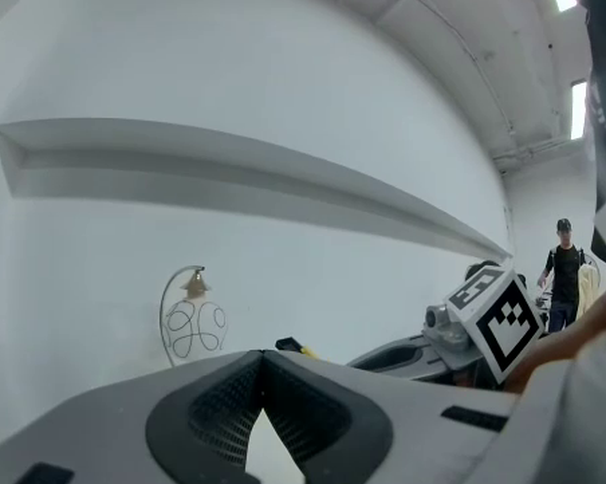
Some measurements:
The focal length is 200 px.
the spot at pixel <351, 345> depth estimate (inches): 30.2
measured depth of the spot at pixel <172, 283> (inches): 17.8
Distance (the spot at pixel <351, 345>, the spot at pixel <338, 162>) (inches): 26.6
range the spot at pixel <157, 157> to the spot at pixel <390, 172> (inches): 30.6
sensor-to-spot at pixel <353, 264> distance (inches): 31.5
the spot at pixel <79, 333> depth estimate (inches): 11.6
the spot at pixel <157, 157> depth value (inches): 17.9
